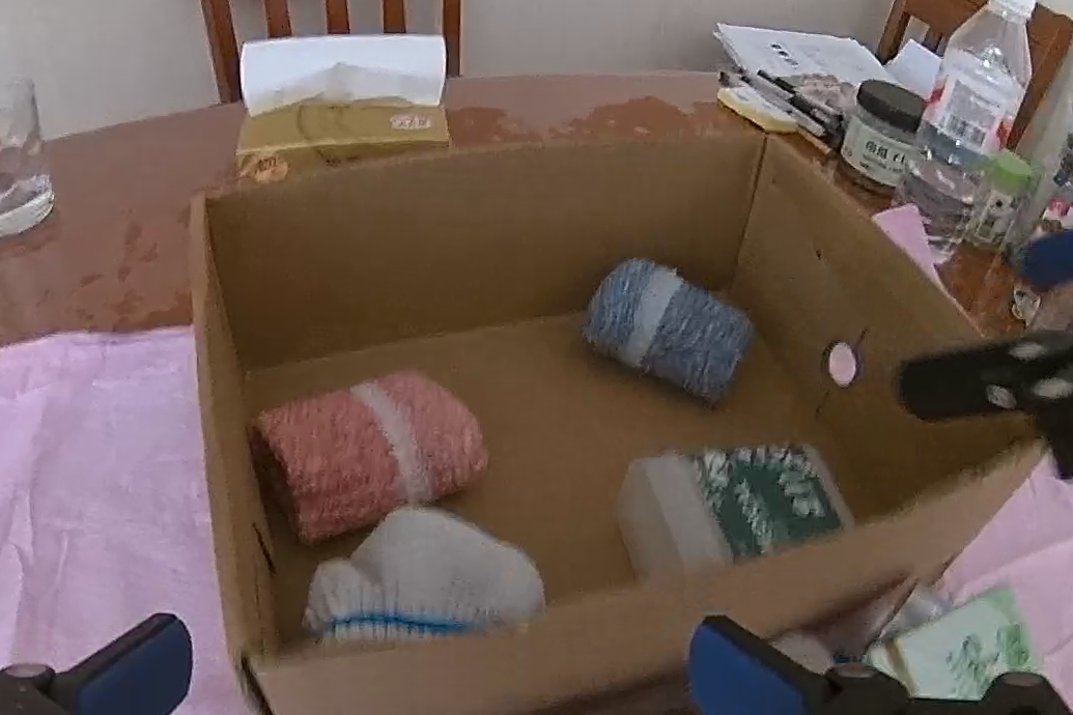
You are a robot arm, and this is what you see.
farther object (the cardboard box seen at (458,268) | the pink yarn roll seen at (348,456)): cardboard box
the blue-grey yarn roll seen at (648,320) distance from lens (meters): 0.349
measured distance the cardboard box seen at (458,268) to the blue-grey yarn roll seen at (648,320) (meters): 0.093
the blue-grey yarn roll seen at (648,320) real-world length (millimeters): 77
